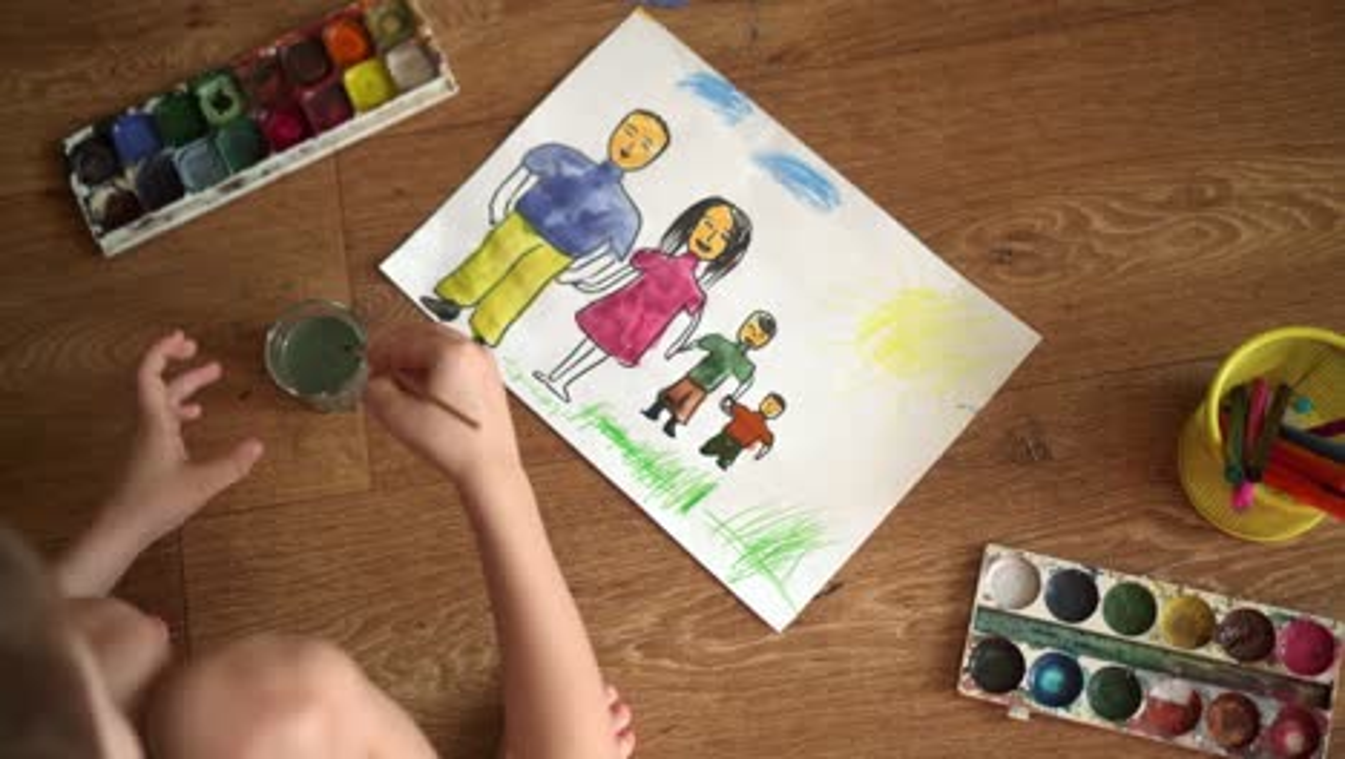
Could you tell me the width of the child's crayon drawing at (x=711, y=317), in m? 0.297
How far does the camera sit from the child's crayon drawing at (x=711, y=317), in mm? 1137
